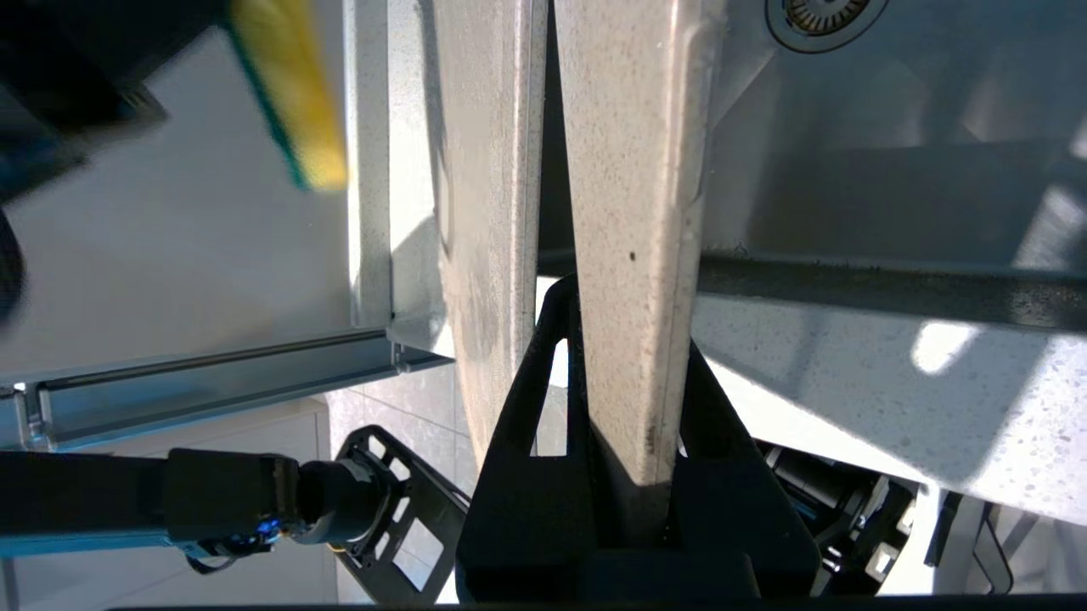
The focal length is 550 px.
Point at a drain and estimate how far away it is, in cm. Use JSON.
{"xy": [805, 35], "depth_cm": 51.9}
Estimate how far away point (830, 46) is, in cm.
50.3
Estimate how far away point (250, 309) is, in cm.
59.8
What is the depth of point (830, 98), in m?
0.505
